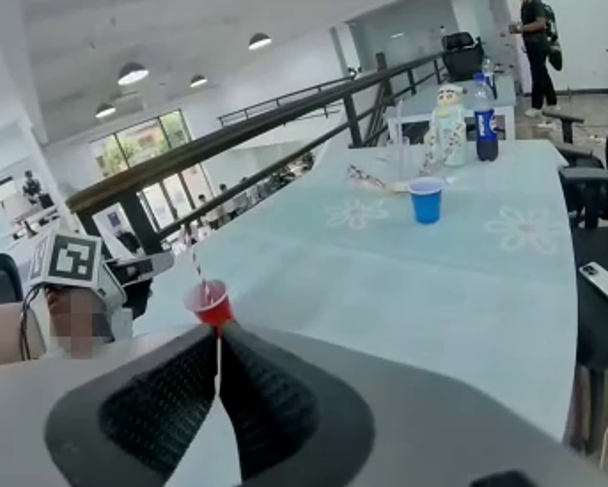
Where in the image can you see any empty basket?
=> empty basket not visible
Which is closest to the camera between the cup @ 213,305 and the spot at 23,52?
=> cup @ 213,305
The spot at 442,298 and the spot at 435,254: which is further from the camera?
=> spot at 435,254
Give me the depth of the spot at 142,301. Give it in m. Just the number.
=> 0.341
